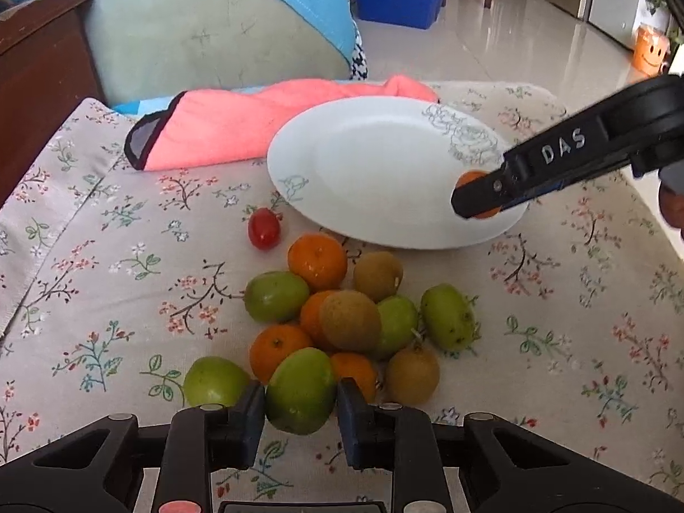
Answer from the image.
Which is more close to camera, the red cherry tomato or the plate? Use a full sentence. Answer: Measured from the camera, the closer of the red cherry tomato and the plate is the red cherry tomato.
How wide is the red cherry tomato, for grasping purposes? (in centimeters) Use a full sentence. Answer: The span of the red cherry tomato from edge to edge is 2.2 centimetres.
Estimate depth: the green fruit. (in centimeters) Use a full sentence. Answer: The distance from the camera to the green fruit is 13.6 centimetres.
